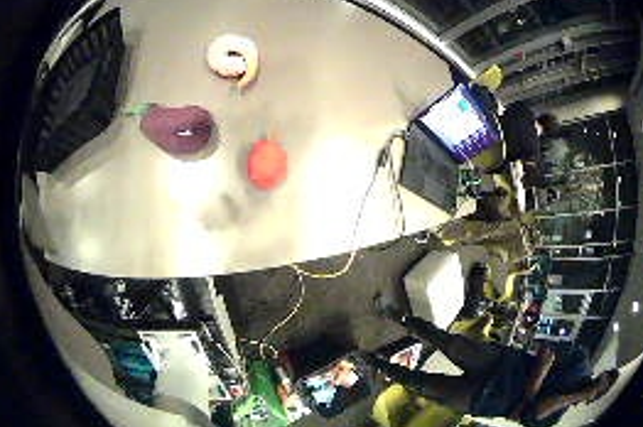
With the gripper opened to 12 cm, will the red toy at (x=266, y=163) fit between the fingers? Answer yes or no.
Yes

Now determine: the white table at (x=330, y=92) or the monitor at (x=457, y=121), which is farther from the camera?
The monitor

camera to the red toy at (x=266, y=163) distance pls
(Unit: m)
0.312 m

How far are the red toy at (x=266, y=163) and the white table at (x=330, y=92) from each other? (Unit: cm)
28.6 cm

